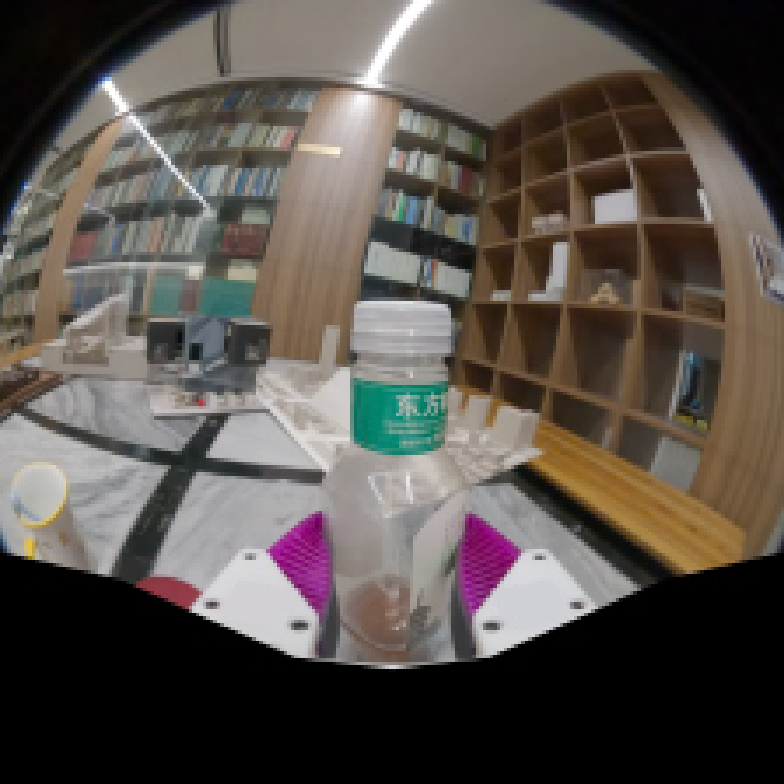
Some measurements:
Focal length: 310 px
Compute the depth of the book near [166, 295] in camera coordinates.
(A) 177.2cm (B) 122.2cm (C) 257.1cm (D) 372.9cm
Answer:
A
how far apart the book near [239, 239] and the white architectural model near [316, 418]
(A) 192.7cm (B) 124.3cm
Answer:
A
